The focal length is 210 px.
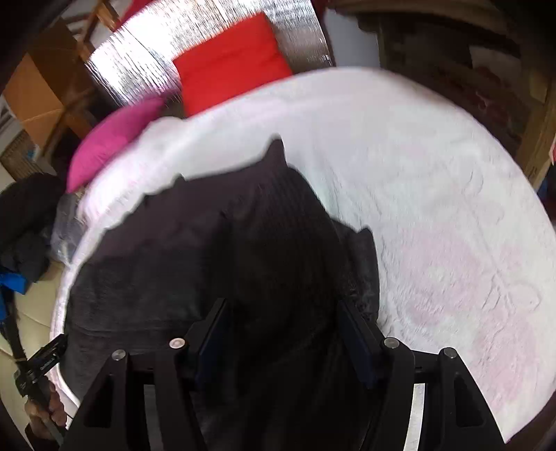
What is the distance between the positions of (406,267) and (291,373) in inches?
4.39

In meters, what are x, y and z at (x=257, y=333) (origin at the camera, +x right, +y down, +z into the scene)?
(-0.014, 0.056, 0.123)

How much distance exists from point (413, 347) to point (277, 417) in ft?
0.326

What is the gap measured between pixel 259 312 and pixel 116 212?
51.5 cm

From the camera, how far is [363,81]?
32.9 cm

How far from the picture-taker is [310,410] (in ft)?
0.298

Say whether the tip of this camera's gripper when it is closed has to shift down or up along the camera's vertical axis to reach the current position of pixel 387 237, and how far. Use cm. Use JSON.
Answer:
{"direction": "up", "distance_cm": 4.1}

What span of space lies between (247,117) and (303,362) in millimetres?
413

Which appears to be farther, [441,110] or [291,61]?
[291,61]

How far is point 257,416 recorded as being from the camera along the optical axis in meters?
0.092

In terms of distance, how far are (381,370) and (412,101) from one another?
15.23 inches

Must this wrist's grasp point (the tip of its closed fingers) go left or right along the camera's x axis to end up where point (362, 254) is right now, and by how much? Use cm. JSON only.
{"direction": "right", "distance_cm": 5.7}

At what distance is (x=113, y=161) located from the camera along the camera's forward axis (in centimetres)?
50.3

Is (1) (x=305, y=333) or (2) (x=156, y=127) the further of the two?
(2) (x=156, y=127)

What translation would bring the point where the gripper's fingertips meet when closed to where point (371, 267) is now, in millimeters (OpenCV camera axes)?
(62, -19, 9)

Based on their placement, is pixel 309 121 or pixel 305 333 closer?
pixel 305 333

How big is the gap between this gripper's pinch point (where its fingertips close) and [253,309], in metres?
0.020

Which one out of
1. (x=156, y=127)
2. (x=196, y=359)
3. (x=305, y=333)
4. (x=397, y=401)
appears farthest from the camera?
(x=156, y=127)

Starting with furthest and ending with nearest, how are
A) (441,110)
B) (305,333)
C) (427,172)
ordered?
(441,110)
(427,172)
(305,333)

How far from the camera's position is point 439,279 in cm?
12.7

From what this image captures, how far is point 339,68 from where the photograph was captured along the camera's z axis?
16.97 inches

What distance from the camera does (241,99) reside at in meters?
0.460

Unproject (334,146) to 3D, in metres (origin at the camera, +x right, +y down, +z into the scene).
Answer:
(0.064, -0.117, 0.234)

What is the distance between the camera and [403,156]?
19.3 cm

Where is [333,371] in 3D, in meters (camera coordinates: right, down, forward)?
(0.030, 0.073, 0.103)

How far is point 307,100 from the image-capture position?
331 millimetres

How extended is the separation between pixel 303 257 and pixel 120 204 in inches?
21.45
